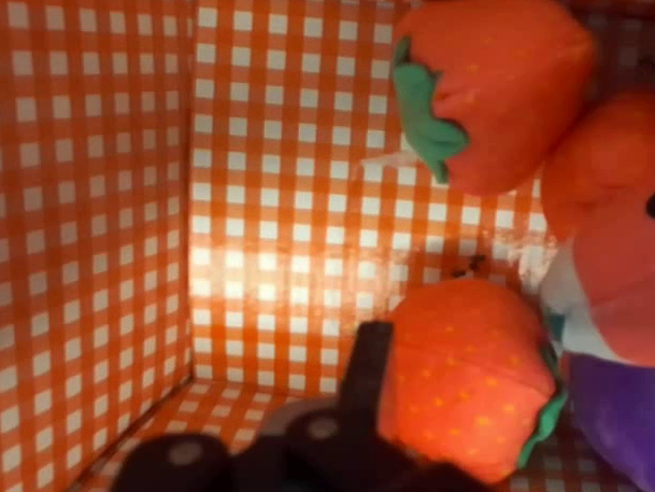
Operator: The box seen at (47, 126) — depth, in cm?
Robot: 20.3
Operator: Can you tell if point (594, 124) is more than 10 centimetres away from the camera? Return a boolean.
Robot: true
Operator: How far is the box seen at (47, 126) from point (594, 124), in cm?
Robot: 13.5
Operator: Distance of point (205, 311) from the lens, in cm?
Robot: 27.5
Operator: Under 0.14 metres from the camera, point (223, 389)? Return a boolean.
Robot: false
